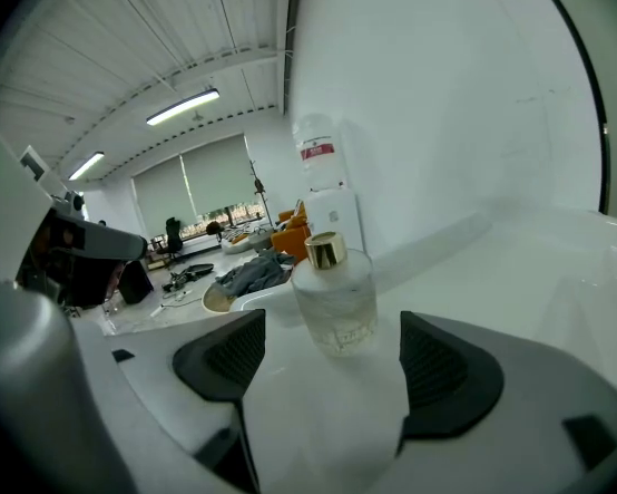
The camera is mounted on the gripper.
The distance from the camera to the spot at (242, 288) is 0.88 m.
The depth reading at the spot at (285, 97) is 2.60 m.
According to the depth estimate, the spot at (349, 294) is 0.11 m from the camera.
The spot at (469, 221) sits 0.30 m from the camera.
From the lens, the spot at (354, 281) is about 0.11 m away.
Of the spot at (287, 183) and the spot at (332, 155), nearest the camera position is the spot at (332, 155).
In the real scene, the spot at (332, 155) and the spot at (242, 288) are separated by 0.90 m, point to point.
